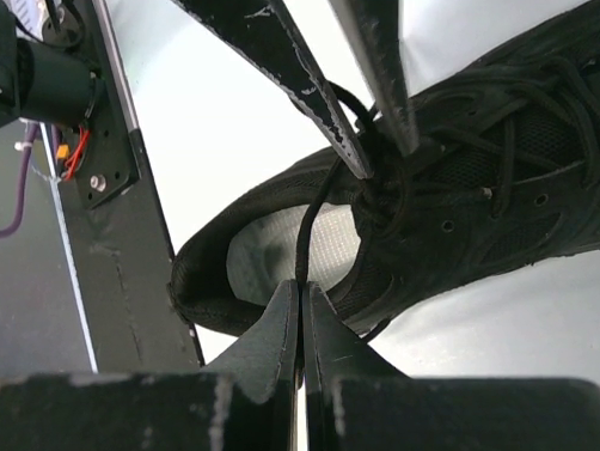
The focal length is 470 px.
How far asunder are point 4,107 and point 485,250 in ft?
1.129

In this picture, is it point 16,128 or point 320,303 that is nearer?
point 320,303

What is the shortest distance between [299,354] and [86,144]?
382 millimetres

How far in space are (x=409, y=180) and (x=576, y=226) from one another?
0.061 m

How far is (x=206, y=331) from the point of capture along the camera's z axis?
13.60 inches

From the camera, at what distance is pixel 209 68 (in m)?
0.353

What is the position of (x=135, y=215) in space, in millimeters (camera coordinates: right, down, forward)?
(-136, -8, 387)

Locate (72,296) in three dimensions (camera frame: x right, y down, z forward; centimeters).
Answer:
(-21.1, 6.5, 43.1)

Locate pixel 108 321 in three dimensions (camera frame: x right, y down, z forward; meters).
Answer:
(-0.165, 0.083, 0.401)

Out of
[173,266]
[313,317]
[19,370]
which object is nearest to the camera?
[313,317]

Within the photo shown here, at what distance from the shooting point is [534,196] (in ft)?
0.483

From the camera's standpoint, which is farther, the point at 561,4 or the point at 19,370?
the point at 19,370

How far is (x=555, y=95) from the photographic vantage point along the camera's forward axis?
161 mm

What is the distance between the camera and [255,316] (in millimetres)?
199

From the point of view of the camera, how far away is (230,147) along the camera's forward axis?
1.111ft

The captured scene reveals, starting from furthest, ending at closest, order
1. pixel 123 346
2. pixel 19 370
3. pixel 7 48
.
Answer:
1. pixel 19 370
2. pixel 123 346
3. pixel 7 48

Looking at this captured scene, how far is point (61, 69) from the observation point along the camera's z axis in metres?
0.378

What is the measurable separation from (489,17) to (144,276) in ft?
0.996

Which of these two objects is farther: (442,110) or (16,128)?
(16,128)

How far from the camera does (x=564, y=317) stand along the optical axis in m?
0.221

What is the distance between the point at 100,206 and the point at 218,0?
1.169 feet

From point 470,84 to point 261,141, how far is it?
169 mm

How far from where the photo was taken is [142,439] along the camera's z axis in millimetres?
32
